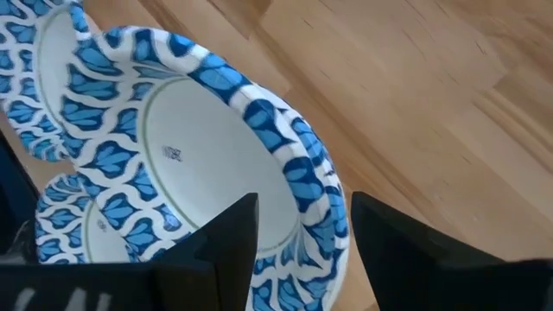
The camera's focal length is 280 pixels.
After a 9 cm push forward along its pointing axis, is the end effector still shy of the bowl @ column 78, row 238? (Y/N) -> Y
I'm trying to aim at the bowl @ column 78, row 238 — tell me the sideways and up/down shift. -> That's 23 cm to the left and 14 cm down.
